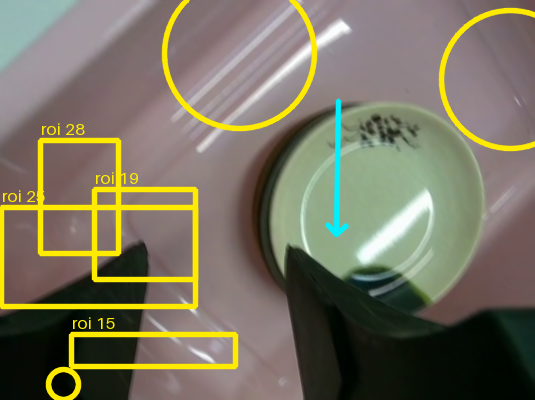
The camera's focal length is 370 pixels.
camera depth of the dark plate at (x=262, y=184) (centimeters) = 24.4
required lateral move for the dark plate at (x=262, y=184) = right
